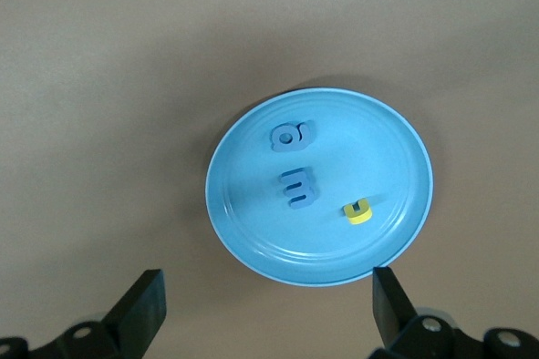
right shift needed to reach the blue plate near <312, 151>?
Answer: Yes.
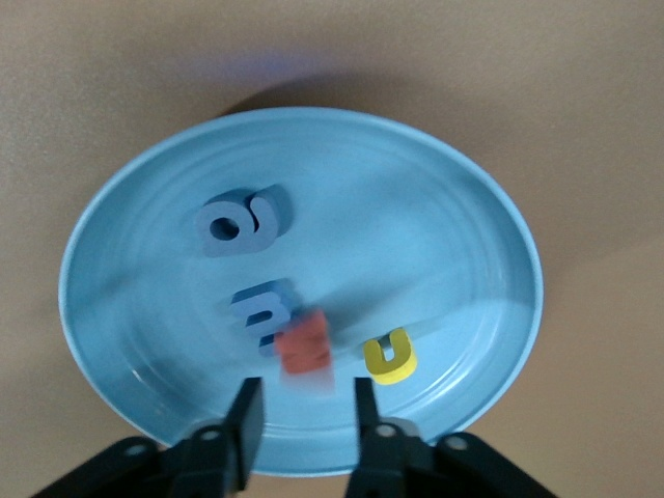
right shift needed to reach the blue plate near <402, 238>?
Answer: Yes.
